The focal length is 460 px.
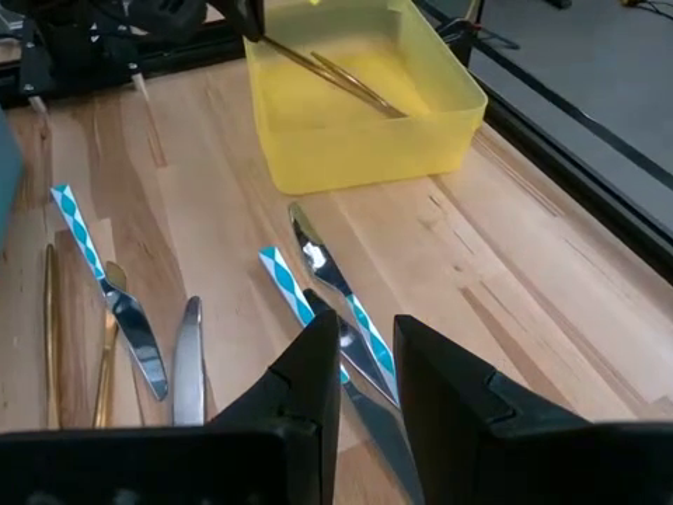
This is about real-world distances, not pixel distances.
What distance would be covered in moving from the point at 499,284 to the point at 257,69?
0.349 metres

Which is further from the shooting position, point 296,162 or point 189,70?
point 189,70

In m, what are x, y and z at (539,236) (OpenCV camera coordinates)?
(0.157, -0.013, 0.353)

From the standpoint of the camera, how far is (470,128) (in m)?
0.368

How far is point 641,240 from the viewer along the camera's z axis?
335mm

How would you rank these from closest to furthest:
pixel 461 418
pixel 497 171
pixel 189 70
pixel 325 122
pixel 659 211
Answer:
1. pixel 461 418
2. pixel 497 171
3. pixel 325 122
4. pixel 189 70
5. pixel 659 211

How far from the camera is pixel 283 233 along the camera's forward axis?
35.9cm

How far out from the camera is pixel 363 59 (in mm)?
534

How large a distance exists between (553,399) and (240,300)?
0.684 ft

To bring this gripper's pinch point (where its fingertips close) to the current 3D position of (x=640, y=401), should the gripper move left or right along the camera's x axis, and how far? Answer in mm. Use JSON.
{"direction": "right", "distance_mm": 169}

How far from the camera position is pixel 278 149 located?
1.158 ft

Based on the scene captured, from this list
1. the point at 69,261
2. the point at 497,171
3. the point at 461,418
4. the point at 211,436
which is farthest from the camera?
the point at 497,171

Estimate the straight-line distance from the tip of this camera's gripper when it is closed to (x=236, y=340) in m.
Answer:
0.206

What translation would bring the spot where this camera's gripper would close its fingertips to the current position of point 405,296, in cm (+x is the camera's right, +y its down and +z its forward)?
(3.9, 1.2, 20.9)

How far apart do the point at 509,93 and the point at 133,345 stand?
215.3 cm

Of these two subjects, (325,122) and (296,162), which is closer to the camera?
(296,162)

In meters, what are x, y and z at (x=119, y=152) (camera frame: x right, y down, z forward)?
(-0.207, -0.096, 0.430)

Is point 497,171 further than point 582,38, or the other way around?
point 582,38

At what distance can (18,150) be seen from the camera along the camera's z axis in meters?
0.396

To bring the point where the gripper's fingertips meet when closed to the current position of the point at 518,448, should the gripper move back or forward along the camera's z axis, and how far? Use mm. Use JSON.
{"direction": "back", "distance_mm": 57}

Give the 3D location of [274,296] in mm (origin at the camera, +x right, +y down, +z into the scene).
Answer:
(-44, 31, 319)

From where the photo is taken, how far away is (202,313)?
311 millimetres

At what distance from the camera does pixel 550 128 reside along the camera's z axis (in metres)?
1.899

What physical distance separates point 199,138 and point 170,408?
0.891ft

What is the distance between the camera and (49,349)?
11.40 inches

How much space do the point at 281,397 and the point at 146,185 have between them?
37.9cm

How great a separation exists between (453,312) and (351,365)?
0.081 metres
